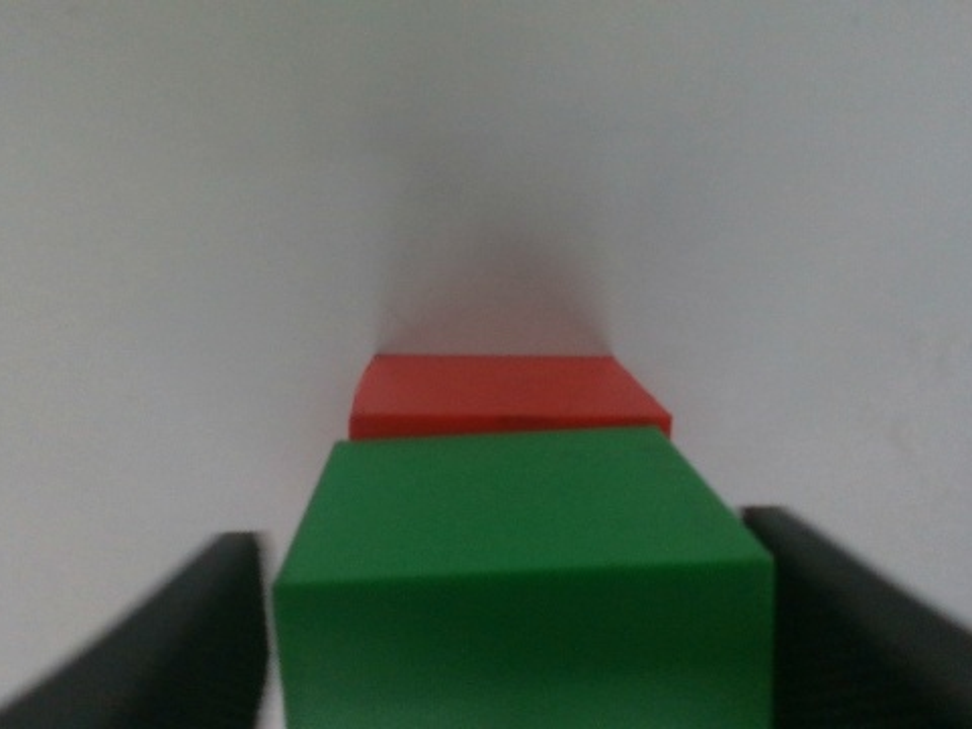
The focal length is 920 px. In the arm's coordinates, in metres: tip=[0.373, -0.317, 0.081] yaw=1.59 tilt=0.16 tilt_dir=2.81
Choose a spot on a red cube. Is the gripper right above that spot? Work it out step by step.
Red cube: pixel (509, 395)
Going straight down, the gripper lands at: (491, 603)
Error right in the image ≈ 0.007 m
Error up in the image ≈ 0.017 m
Image right, in the arm's axes = (cos(yaw), sin(yaw)) = (cos(1.59), sin(1.59)) = (-0.019, 1.000)
Image up, in the arm's axes = (-sin(yaw), cos(yaw)) = (-1.000, -0.019)
Move = error right × image right + error up × image up = 0.007 × (-0.019, 1.000) + 0.017 × (-1.000, -0.019) = (-0.017, 0.007) m
Goal = tip + move = (0.373, -0.317) + (-0.017, 0.007) = (0.356, -0.310) m
Distance to move = √((-0.017)² + 0.007²) = 0.018 m
Lined up (within 0.02 m)? 0.018 < 0.02, so yes
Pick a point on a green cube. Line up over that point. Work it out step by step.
Green cube: pixel (521, 578)
Going straight down, the gripper lands at: (491, 603)
Error right in the image ≈ 0.002 m
Error up in the image ≈ 0.013 m
Image right, in the arm's axes = (cos(yaw), sin(yaw)) = (cos(1.59), sin(1.59)) = (-0.019, 1.000)
Image up, in the arm's axes = (-sin(yaw), cos(yaw)) = (-1.000, -0.019)
Move = error right × image right + error up × image up = 0.002 × (-0.019, 1.000) + 0.013 × (-1.000, -0.019) = (-0.013, 0.002) m
Goal = tip + move = (0.373, -0.317) + (-0.013, 0.002) = (0.360, -0.315) m
Distance to move = √((-0.013)² + 0.002²) = 0.013 m
Already lined up (within 0.02 m)? 0.013 < 0.02, so yes
